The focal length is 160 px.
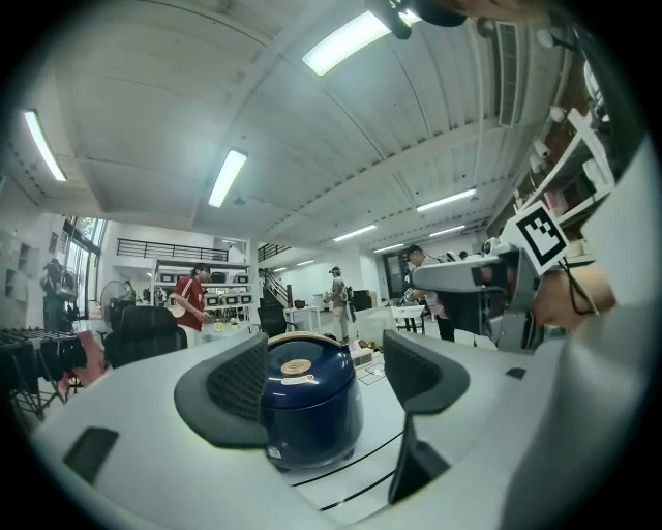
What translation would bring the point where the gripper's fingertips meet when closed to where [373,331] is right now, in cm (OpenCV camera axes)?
(48.6, 74.6, 149.8)

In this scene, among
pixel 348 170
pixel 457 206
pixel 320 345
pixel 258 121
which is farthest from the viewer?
pixel 457 206

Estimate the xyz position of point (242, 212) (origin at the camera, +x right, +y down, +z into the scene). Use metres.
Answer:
(-1.791, -0.974, 2.907)

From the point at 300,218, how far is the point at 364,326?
248.9 centimetres

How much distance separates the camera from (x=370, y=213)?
3.677 metres

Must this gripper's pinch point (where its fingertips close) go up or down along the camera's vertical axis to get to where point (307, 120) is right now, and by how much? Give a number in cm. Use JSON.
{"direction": "up", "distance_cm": 152.0}

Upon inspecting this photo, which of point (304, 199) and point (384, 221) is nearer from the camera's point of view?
point (304, 199)

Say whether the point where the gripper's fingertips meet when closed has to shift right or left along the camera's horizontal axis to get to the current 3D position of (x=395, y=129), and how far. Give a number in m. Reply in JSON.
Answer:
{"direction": "right", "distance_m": 0.785}

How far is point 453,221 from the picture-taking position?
4.256 metres

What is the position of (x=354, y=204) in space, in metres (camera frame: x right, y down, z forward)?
(0.524, -1.175, 3.172)

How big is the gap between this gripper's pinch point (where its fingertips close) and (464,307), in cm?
15.3

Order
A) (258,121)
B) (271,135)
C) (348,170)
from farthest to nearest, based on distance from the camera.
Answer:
(348,170)
(271,135)
(258,121)

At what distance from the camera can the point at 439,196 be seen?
9.750 ft

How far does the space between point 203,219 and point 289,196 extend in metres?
2.040

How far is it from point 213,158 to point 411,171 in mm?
2815

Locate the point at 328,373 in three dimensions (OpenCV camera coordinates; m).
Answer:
(-0.002, 0.207, 0.248)

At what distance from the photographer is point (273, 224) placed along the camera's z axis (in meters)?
3.634

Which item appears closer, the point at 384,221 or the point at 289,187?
the point at 289,187

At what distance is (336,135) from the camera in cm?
153.5

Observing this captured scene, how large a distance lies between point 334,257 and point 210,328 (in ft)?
13.440

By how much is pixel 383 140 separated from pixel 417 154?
0.537m

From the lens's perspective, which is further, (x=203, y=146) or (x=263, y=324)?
(x=263, y=324)

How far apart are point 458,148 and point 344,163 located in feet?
5.770

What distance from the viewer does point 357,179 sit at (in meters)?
2.307

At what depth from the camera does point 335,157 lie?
190.2 centimetres

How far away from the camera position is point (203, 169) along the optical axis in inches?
62.01

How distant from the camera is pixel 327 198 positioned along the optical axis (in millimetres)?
2708
